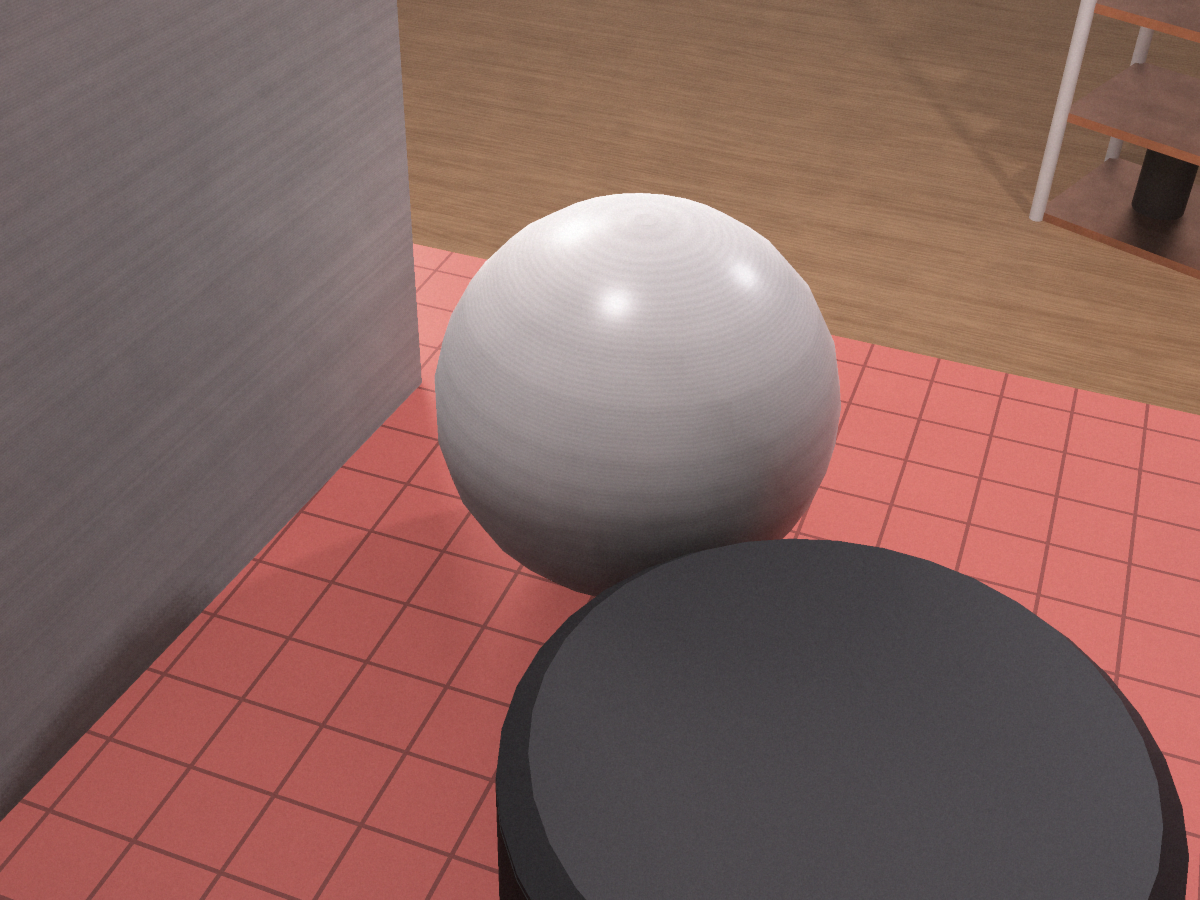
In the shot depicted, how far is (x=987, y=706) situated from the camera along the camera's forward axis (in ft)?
0.590

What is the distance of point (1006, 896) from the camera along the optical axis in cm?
15.8

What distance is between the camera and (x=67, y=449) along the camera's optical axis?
0.195 metres

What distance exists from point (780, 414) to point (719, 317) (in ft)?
0.056

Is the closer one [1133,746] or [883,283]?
[1133,746]

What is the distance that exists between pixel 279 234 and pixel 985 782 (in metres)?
0.137

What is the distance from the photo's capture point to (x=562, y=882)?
0.521 feet

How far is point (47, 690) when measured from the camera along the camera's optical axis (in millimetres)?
206

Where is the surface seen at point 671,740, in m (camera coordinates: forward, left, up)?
(0.174, -0.009, -0.036)

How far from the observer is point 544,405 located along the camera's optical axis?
203 mm

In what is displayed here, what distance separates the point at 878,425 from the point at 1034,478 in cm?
3.2

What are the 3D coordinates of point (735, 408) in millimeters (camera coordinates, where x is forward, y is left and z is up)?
(203, -20, 6)

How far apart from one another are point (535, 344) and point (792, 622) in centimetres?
5.4

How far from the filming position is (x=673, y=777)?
0.170 m

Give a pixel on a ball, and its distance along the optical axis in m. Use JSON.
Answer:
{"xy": [635, 390], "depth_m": 0.200}

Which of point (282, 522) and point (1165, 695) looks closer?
point (1165, 695)

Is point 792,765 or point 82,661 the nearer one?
point 792,765

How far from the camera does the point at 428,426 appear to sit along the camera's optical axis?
0.921 feet
